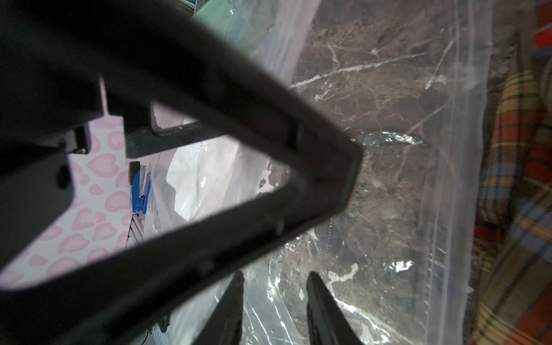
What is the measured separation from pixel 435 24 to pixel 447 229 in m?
0.166

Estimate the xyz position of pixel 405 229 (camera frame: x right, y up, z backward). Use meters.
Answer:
(0.113, -0.045, -0.165)

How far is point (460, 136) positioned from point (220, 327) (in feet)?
0.653

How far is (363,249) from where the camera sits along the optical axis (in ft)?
0.605

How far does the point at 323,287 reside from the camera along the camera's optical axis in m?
0.081

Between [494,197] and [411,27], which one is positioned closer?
[494,197]

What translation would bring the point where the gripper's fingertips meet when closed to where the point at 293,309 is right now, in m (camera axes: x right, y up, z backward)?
(0.022, -0.097, -0.129)

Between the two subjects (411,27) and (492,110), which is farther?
(411,27)

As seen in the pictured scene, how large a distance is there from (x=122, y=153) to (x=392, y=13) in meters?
0.749

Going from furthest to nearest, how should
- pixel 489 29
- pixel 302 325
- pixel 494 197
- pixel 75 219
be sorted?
pixel 75 219 > pixel 302 325 > pixel 489 29 > pixel 494 197

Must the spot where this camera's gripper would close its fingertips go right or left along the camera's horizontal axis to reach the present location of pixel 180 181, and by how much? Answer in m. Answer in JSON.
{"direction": "left", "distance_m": 0.225}

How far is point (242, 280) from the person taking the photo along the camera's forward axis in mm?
99

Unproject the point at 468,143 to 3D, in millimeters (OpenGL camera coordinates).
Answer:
(148, 21, -147)

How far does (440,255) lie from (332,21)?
0.857 feet

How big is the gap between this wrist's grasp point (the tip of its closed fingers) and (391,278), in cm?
12.8

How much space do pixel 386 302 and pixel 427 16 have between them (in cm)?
24.2

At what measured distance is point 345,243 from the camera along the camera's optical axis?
0.645ft

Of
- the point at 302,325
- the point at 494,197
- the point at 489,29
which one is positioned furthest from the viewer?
the point at 302,325

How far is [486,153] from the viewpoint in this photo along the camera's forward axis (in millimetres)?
140

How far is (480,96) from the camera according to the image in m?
0.146

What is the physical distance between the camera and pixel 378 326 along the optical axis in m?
0.168

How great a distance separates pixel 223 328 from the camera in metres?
0.062

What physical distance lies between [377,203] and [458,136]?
7.8 centimetres

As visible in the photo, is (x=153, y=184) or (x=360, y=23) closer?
(x=360, y=23)

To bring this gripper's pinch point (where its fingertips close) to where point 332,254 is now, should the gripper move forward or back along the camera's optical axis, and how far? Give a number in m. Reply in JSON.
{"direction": "forward", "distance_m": 0.108}

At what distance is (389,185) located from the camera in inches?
7.00

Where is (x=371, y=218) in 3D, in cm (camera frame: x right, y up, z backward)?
(9.3, -4.0, -18.4)
